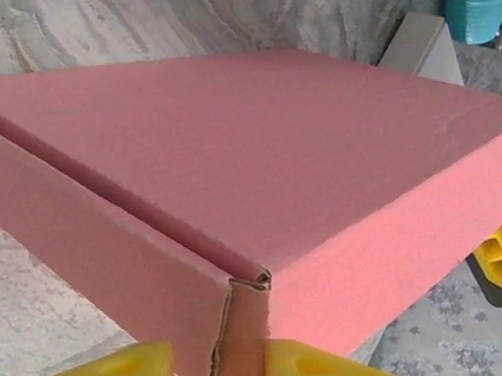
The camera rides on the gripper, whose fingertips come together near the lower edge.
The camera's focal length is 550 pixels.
How far are the pincers' tips from the pink paper box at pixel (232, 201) in meters?
0.035
